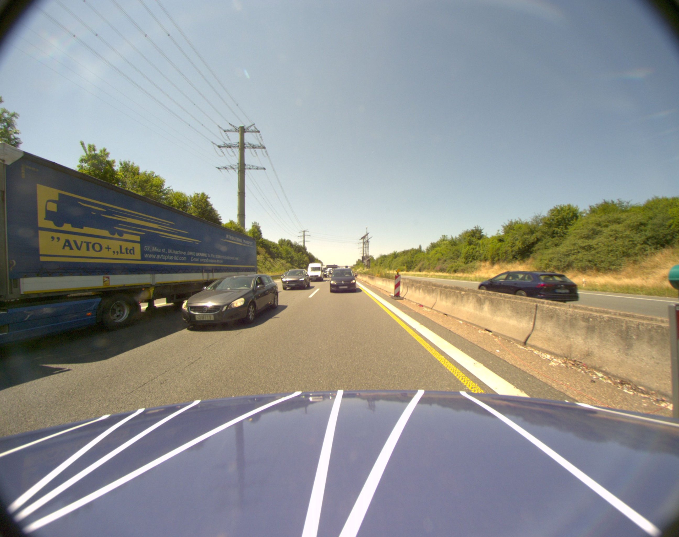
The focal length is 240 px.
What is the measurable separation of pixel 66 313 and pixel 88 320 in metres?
0.47

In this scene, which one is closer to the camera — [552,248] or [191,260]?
[191,260]

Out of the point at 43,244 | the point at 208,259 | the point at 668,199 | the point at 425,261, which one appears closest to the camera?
the point at 43,244

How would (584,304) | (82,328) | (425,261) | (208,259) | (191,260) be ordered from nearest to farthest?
(82,328)
(584,304)
(191,260)
(208,259)
(425,261)

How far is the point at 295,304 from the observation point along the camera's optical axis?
1145cm

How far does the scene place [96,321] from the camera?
19.7 feet

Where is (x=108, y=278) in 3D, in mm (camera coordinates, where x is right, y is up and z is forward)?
(-6218, -200, 6372)

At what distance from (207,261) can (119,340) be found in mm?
5585

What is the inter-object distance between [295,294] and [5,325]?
12033 mm

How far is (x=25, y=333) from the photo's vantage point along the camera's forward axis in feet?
15.4

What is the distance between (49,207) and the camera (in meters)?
5.11

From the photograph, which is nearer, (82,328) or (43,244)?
(43,244)

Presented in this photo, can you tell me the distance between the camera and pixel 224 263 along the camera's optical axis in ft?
42.1

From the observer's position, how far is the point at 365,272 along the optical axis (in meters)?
31.3

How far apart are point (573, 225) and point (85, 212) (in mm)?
43657

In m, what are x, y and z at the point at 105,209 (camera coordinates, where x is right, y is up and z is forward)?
(-6.28, 1.65, 6.36)

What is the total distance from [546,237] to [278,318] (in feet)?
129

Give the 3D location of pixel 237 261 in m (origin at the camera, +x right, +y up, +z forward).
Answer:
(-6.25, 0.61, 14.44)

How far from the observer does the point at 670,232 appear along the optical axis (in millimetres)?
20542

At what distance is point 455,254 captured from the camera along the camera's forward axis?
187 feet

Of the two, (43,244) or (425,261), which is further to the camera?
(425,261)

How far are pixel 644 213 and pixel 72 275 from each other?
43.4 meters

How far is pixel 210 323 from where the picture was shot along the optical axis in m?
6.51
